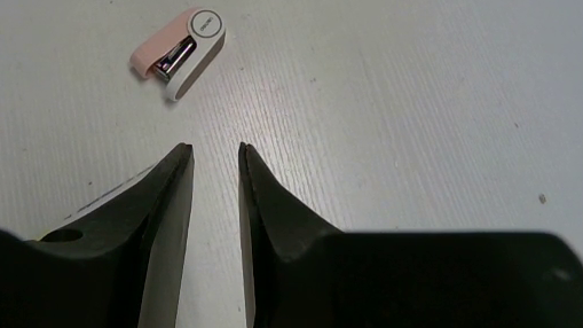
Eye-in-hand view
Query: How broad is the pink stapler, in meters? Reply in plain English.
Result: roughly 0.039 meters
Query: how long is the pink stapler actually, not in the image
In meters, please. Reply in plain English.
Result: I'd put the pink stapler at 0.058 meters.
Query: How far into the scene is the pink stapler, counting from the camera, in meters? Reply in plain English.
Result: I'd say 0.305 meters.
